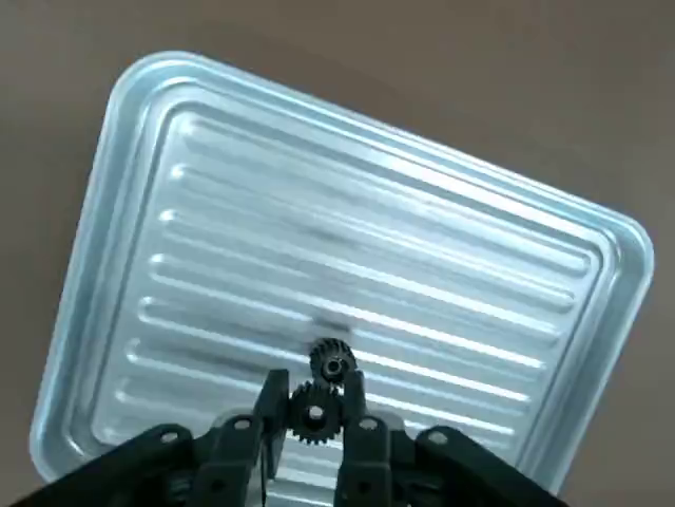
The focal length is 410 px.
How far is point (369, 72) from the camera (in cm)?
17.8
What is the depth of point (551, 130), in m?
0.19
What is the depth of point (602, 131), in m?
0.20
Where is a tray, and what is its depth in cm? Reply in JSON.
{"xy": [348, 254], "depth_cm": 18.9}
